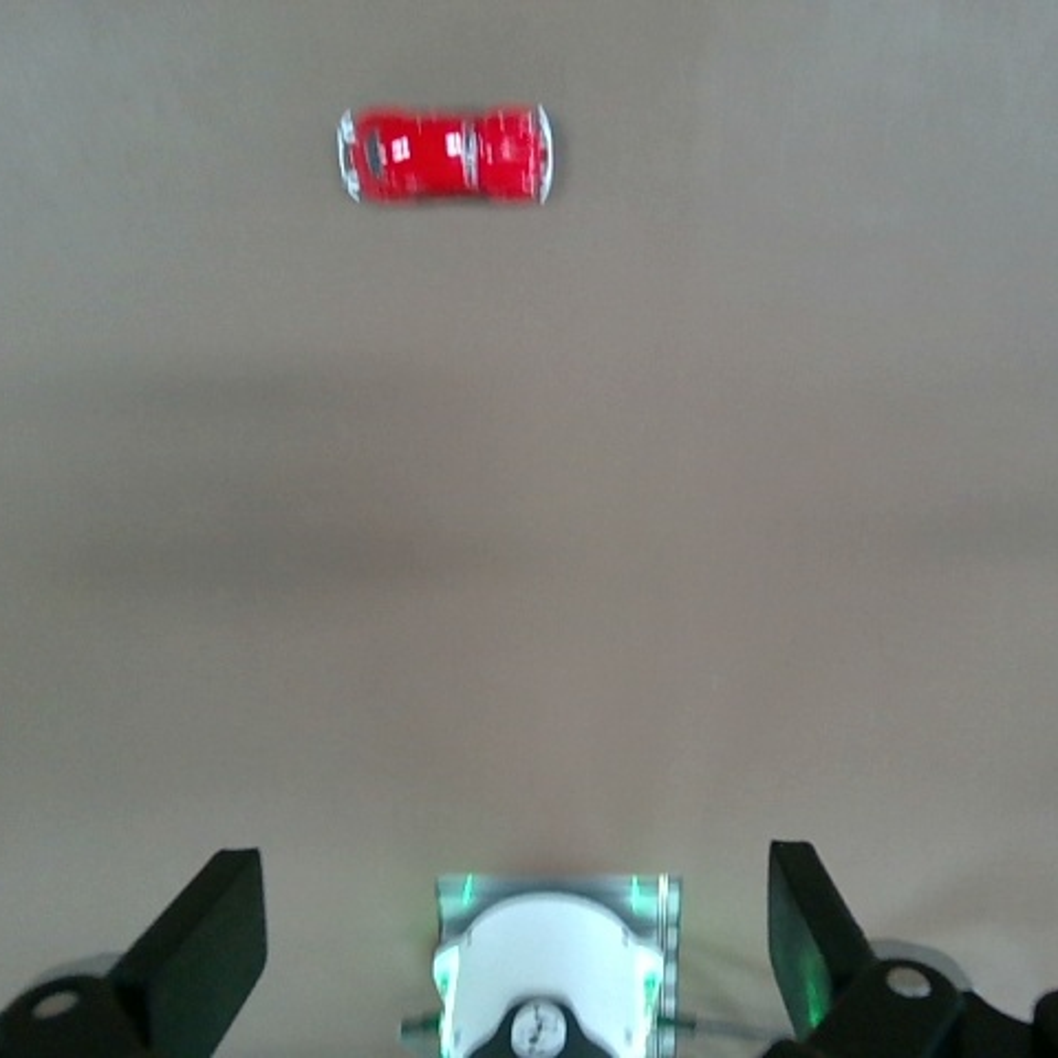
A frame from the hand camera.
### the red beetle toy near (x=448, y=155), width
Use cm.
4.4 cm

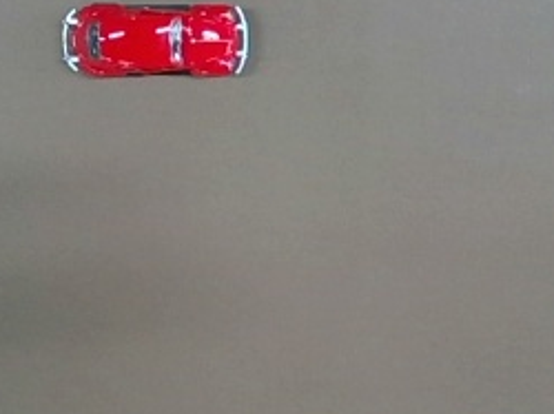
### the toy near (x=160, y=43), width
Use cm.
4.1 cm

